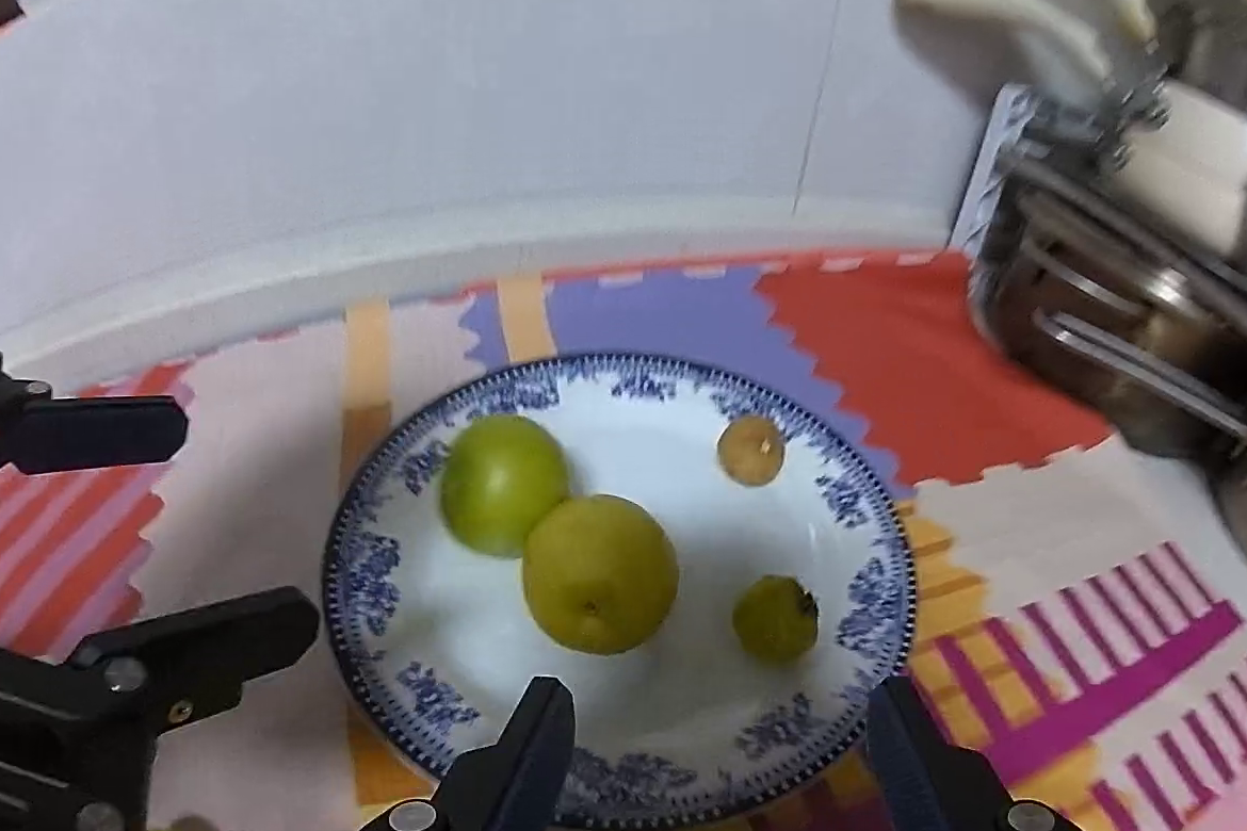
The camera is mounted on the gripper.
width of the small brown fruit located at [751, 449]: 0.028 m
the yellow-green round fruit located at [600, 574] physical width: 0.047 m
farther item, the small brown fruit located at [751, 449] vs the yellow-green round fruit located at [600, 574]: the small brown fruit
